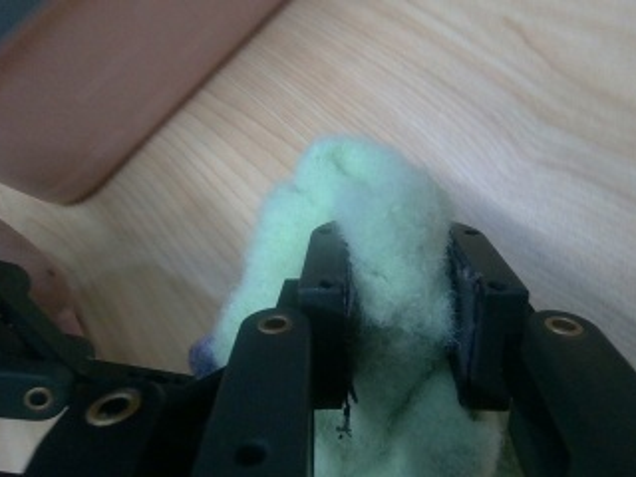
Of the point at column 313, row 42 and the green cloth at pixel column 378, row 189, the one sitting further away is the point at column 313, row 42.
The point at column 185, row 237 sits 20 centimeters from the camera.
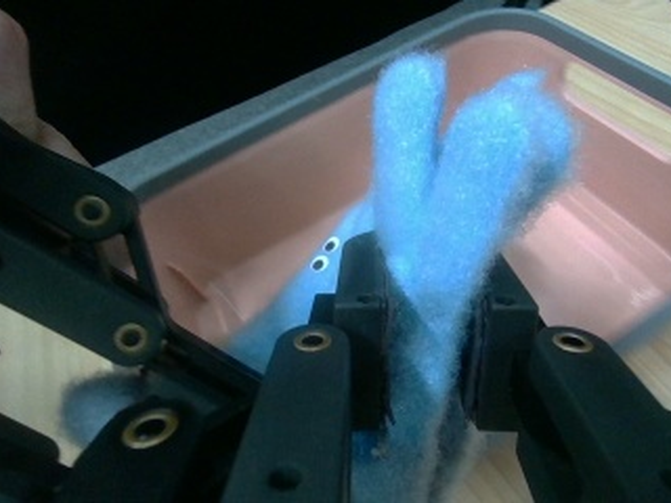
Of the point at column 372, row 311 and the grey-rimmed pink bin at pixel column 661, row 78, the one sitting further away is the grey-rimmed pink bin at pixel column 661, row 78.
The point at column 296, row 185 sits 28 centimeters from the camera.
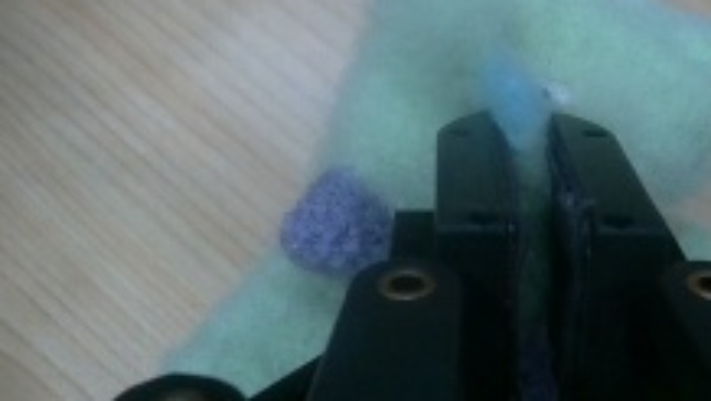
Of the point at column 386, row 366 and the point at column 259, row 246, the one sitting further away is the point at column 259, row 246.
The point at column 324, row 47 sits 21 centimeters from the camera.
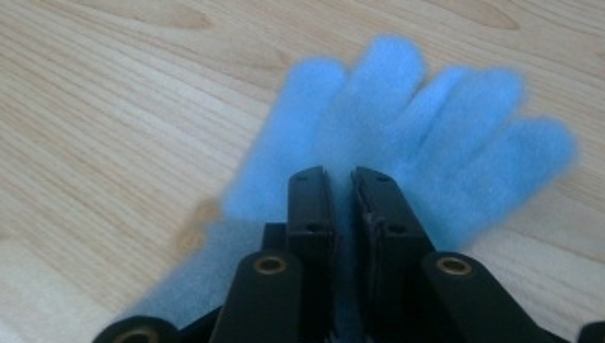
Of the fluffy blue glove at pixel column 424, row 121 and the point at column 80, row 36, the one sitting further away is the point at column 80, row 36.
The point at column 238, row 310 sits 6 centimeters from the camera.
